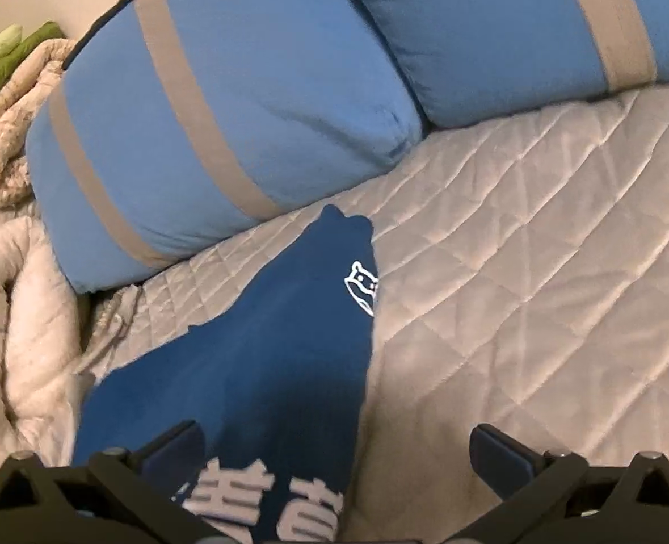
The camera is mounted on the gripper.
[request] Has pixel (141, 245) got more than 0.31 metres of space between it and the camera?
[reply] yes
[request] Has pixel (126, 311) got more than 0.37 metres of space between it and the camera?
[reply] yes
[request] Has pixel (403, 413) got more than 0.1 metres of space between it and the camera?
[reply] yes
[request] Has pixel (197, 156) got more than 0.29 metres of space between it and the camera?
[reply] yes
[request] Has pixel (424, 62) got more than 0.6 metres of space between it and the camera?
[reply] no
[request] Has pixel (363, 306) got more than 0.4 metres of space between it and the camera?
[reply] no
